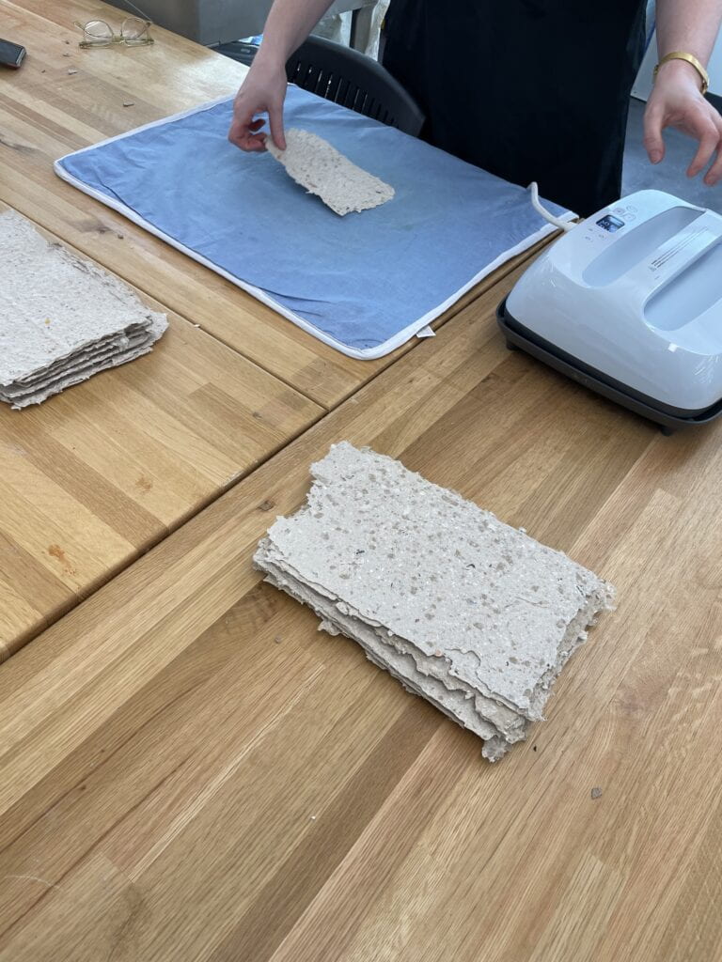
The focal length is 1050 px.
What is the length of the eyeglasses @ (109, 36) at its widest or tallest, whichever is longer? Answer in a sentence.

At full length, the eyeglasses @ (109, 36) measures close to 12 centimeters.

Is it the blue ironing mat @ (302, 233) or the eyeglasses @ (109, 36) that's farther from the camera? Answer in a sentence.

Of the two, the blue ironing mat @ (302, 233) and the eyeglasses @ (109, 36), the farther is the eyeglasses.

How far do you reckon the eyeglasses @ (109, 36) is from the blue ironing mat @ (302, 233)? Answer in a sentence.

Taking depth into account, the eyeglasses @ (109, 36) and the blue ironing mat @ (302, 233) are 73 centimeters apart.

